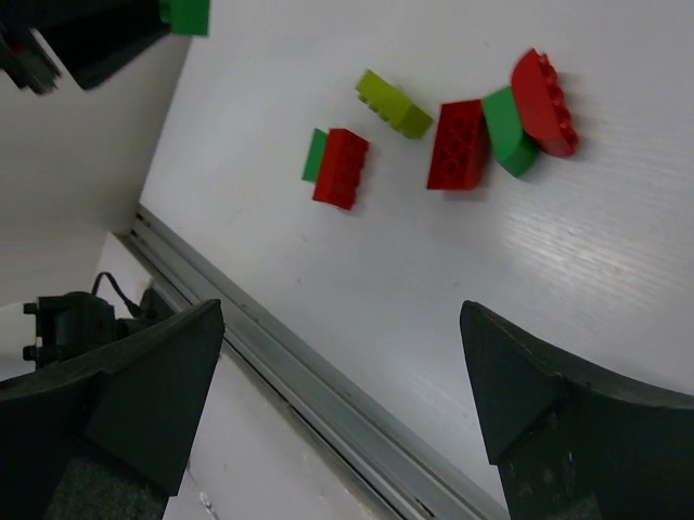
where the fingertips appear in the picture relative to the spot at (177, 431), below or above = above
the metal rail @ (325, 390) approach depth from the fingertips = 2.6 inches
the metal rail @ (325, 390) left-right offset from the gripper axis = 0.8 inches left
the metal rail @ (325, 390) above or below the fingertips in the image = below
